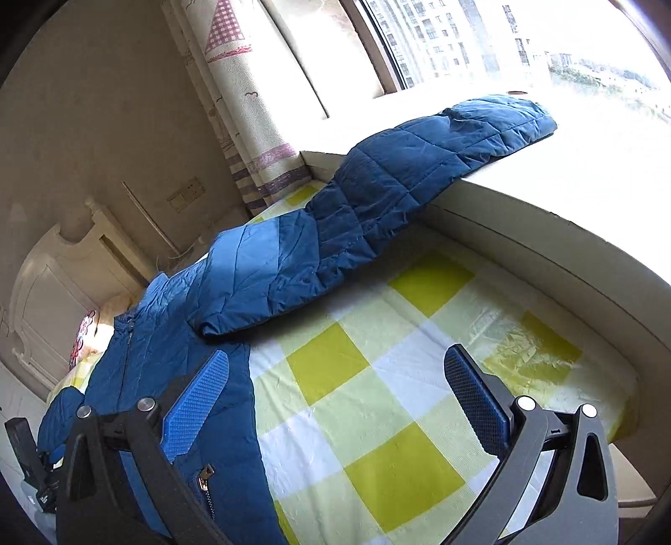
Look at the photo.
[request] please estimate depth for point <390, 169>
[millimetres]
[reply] 176mm
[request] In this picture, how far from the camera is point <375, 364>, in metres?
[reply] 0.153m
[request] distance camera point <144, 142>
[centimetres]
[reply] 75.4cm
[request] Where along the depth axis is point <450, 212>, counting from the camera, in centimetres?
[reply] 18.1cm
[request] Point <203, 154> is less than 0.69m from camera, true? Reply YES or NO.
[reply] NO
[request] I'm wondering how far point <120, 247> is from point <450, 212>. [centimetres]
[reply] 127.3cm
